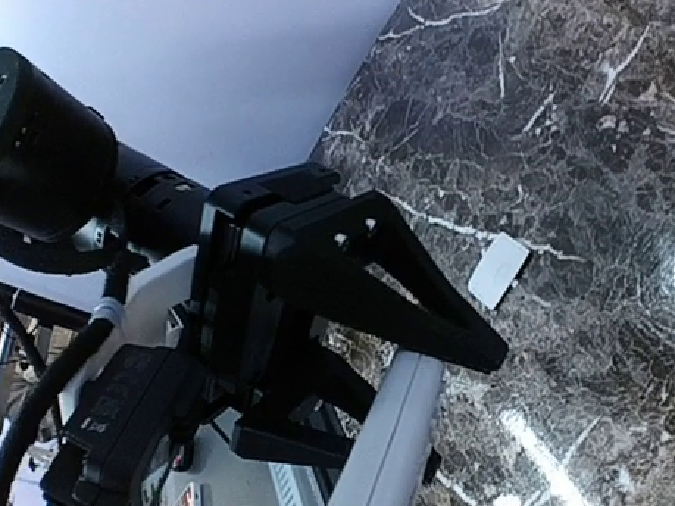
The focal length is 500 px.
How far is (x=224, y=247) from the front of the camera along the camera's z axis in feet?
0.50

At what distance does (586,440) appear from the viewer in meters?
0.24

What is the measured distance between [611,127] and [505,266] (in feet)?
0.40

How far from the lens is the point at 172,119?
72.6 cm

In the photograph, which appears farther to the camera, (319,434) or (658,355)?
(658,355)

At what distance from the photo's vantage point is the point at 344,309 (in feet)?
0.48

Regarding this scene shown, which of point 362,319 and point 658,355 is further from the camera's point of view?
point 658,355

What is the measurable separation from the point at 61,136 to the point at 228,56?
24.08 inches

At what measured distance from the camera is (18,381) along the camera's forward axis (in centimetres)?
95.9

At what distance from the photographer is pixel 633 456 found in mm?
209

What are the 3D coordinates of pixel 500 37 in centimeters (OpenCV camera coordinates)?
(15.4, -20.9, 43.7)

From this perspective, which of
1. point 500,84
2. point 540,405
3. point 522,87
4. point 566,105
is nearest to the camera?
point 540,405

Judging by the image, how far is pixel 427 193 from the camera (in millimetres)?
455

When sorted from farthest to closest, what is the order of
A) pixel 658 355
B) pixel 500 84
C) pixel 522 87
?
pixel 500 84 → pixel 522 87 → pixel 658 355

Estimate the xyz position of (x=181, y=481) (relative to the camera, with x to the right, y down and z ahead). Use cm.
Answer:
(-26.8, 38.1, 76.4)

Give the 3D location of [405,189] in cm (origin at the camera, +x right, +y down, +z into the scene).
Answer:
(6.7, -6.3, 49.3)

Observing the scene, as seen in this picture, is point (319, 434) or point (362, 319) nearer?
point (362, 319)

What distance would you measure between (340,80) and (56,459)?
741 millimetres

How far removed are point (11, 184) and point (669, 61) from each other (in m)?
0.36

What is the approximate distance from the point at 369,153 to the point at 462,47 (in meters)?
0.17

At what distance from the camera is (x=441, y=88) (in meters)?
0.50

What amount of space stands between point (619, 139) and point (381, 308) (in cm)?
23.7

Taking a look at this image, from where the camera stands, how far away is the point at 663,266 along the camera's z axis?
23.2cm
